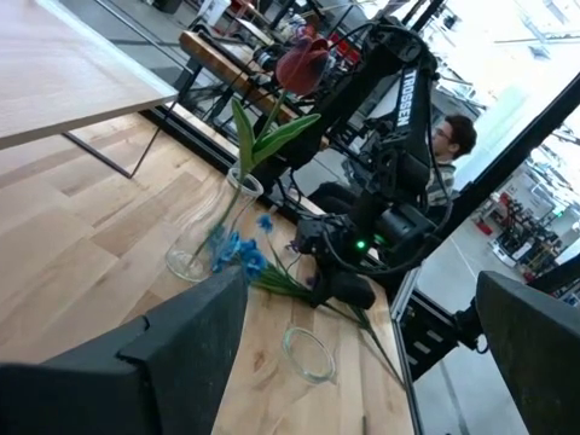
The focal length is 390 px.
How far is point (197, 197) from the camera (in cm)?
67.2
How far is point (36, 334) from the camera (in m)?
0.324
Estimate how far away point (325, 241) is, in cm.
57.3
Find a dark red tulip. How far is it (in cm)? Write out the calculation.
Position in the image: (302, 62)
Edges: (290, 91), (312, 40)
Span in the image = sqrt((312 - 290)^2 + (91 - 40)^2) = 56 px
Real span: about 4.4 cm
Distance from the camera = focal length * real span / span in the image = 390 * 4.4 / 56 = 30.6 cm
